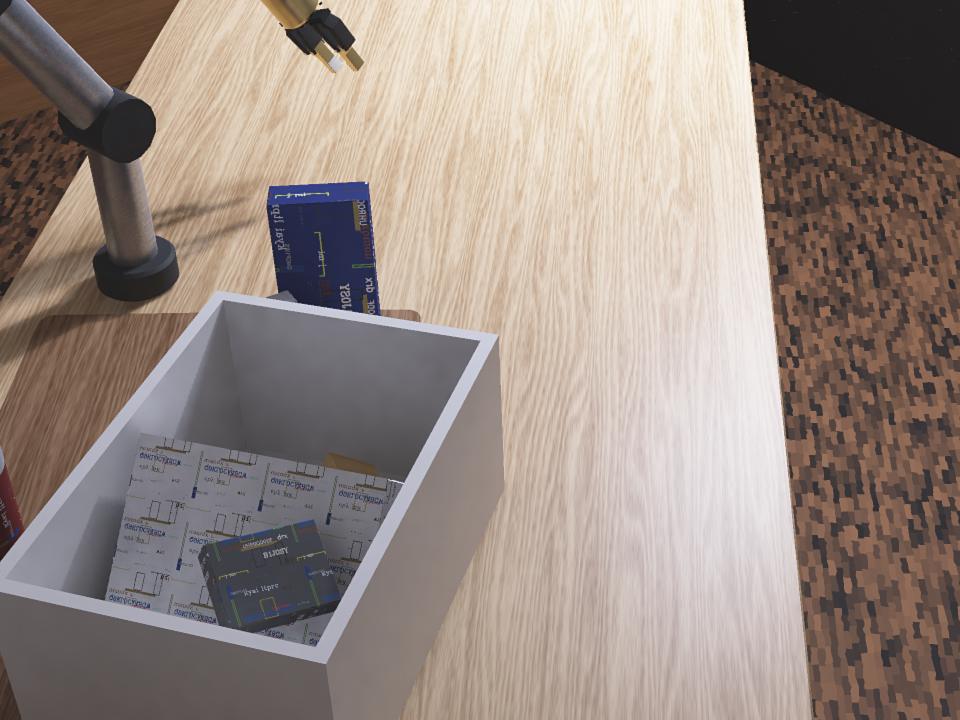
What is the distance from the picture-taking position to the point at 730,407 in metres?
1.492

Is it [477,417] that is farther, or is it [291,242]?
[291,242]

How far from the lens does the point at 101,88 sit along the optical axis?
154.3 cm

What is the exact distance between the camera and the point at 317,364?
4.514ft

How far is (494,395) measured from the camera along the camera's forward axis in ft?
4.349

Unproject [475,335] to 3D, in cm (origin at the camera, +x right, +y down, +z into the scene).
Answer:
(-0.4, -2.0, 130.9)

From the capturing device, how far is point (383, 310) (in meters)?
1.643

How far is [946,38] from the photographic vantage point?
3.500m

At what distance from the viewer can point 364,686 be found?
3.632ft

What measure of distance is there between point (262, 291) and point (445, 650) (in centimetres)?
56.3

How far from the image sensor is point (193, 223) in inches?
70.83

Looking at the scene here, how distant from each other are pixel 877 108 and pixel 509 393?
249.5cm

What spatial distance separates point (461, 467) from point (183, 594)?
24.0 centimetres

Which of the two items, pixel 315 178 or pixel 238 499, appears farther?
pixel 315 178

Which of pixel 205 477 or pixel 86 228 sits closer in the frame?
pixel 205 477

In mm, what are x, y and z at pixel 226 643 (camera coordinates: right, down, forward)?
(-168, 188, 1041)

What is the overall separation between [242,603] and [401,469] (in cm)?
33.1

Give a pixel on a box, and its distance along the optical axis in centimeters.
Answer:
[325, 245], 149.9 centimeters
